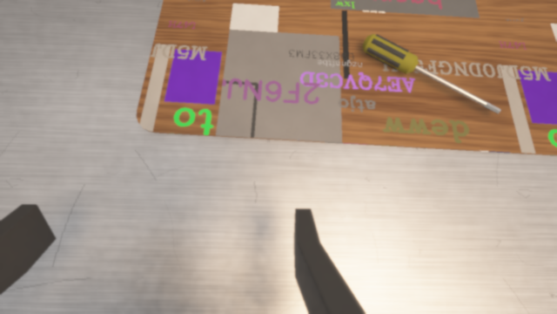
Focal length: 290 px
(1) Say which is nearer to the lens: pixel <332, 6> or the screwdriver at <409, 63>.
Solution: the screwdriver at <409, 63>
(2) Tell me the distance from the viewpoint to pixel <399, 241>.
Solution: 17.3 centimetres
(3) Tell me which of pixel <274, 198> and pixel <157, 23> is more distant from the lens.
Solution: pixel <157, 23>
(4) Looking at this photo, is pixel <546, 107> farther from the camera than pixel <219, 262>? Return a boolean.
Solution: true
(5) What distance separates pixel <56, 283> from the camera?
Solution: 15.9 centimetres
